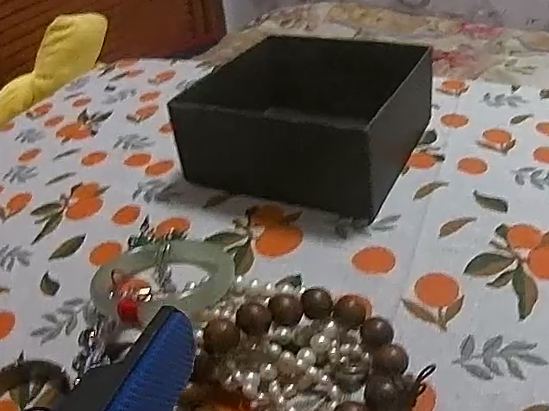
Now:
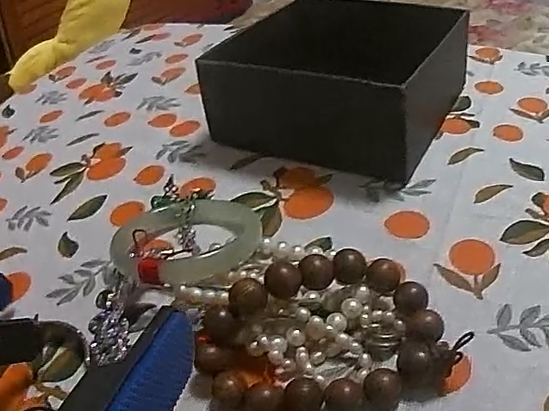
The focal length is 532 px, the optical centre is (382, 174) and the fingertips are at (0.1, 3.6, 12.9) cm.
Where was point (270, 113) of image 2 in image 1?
[240, 153]
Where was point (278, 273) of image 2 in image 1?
[249, 312]
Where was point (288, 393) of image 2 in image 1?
out of view
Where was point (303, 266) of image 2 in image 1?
[273, 305]
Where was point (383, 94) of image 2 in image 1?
[348, 135]
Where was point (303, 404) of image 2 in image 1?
out of view
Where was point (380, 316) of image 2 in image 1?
[348, 350]
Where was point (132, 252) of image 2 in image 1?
[111, 292]
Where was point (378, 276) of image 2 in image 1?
[346, 312]
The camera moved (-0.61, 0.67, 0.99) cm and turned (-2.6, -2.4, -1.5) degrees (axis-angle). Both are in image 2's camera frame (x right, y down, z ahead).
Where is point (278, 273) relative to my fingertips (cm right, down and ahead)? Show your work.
Match in image 1: (249, 312)
Lens distortion: small
Without the rotation = (249, 312) rotated by (2.6, 2.4, 1.5) degrees = (271, 282)
Disparity in y = 282 - 273 = 9 px, too small to triangulate
Depth: about 18.6 cm
Right of the camera: about -3.7 cm
Down from the camera: about 3.6 cm
Offset = (right, down, depth) - fingertips = (-3.7, 3.6, 18.6) - (0.1, 3.6, 12.9) = (-3.8, 0.0, 5.7) cm
Between the fingers? no
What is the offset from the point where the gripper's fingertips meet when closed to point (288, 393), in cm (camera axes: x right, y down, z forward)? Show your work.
Match in image 1: out of view, so can't triangulate
Depth: about 16.7 cm
Right of the camera: about -3.2 cm
Down from the camera: about 7.4 cm
Offset = (right, down, depth) - fingertips = (-3.2, 7.4, 16.7) - (0.1, 3.6, 12.9) = (-3.3, 3.8, 3.8) cm
Between the fingers? no
